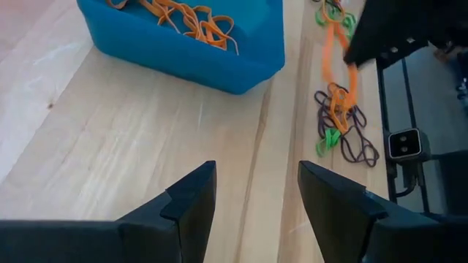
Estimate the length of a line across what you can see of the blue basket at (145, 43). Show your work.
True size ~ 17.9 cm
Edges: (97, 47), (284, 47)
Size in pixels = 284 - 97 = 187 px
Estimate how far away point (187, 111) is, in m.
0.25
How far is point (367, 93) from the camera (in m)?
0.41
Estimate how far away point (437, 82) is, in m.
2.66
